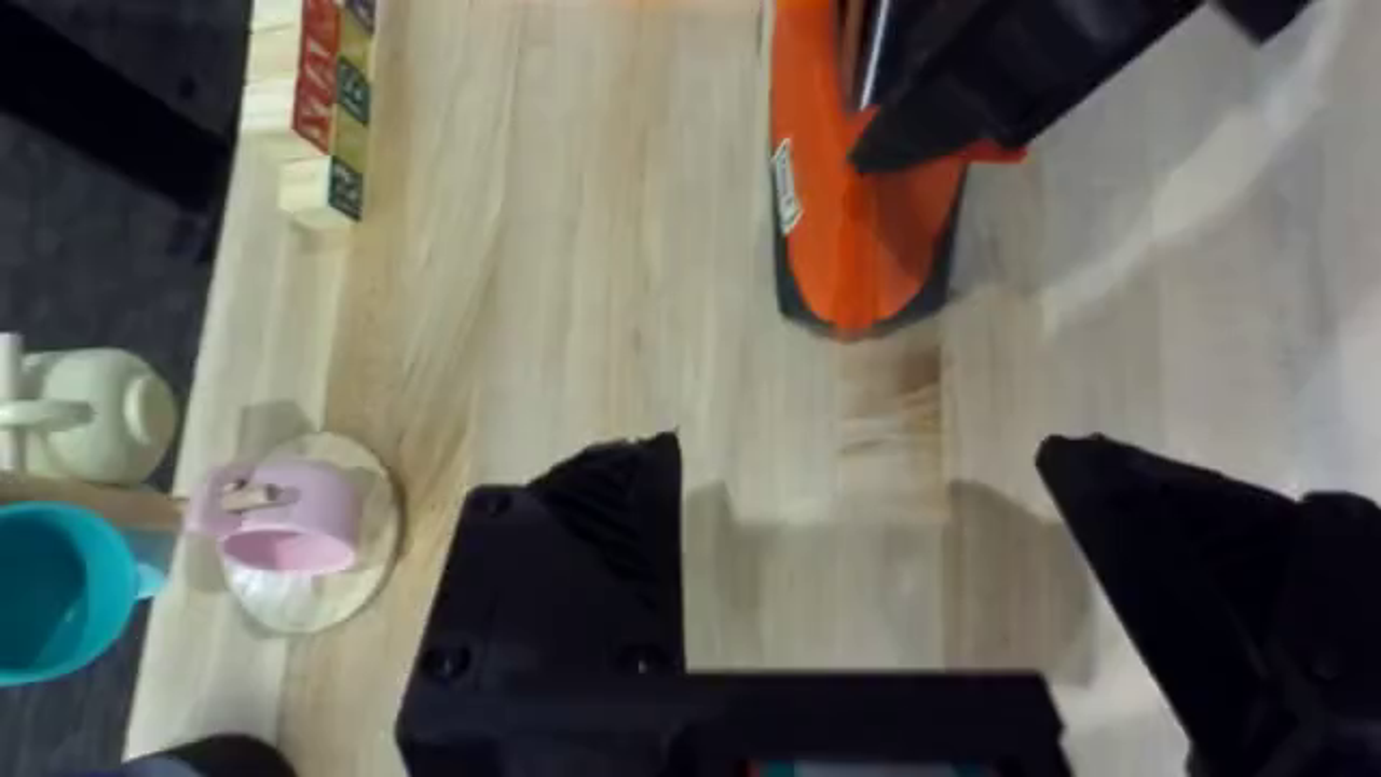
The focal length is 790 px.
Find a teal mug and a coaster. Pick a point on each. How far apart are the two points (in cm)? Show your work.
Teal mug: pixel (52, 588), depth ~ 26.9 cm
Coaster: pixel (268, 598), depth ~ 40.0 cm
Offset in the image plane ~ 3.8 cm
Depth offset = 40.0 - 26.9 = 13.1 cm
Straight-line distance = sqrt(offset in the image plane**2 + depth offset**2) = sqrt(3.8**2 + 13.1**2) = 13.6 cm
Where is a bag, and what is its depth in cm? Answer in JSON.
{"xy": [851, 216], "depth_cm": 30.1}
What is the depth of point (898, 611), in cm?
34.3
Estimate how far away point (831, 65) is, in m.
0.305
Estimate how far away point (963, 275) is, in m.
0.366
